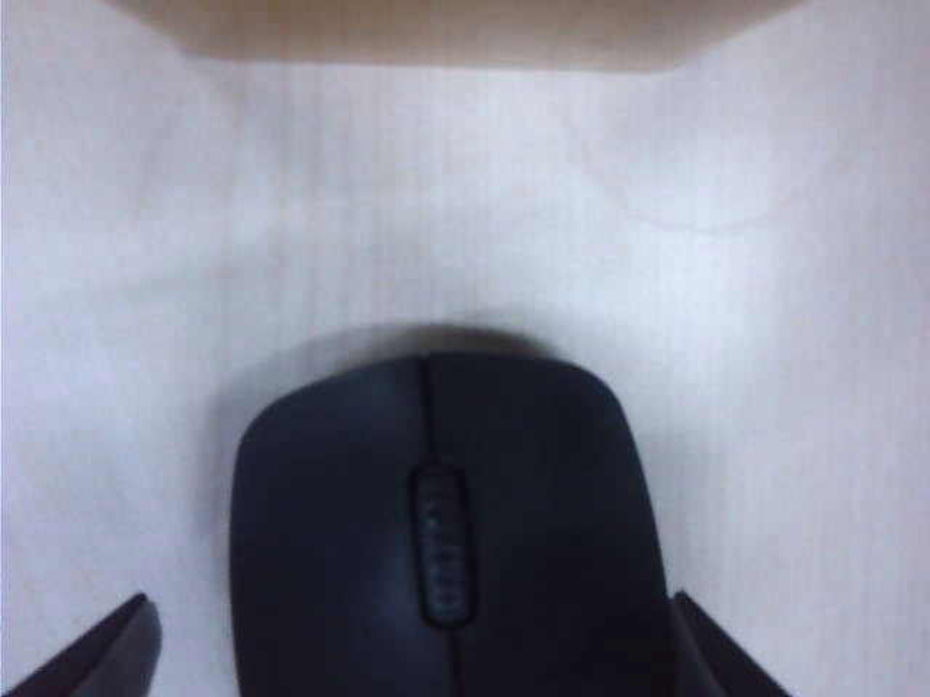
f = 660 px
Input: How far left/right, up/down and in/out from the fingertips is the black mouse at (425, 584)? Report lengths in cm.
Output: Right by 0.3cm, up by 0.9cm, back by 0.4cm.
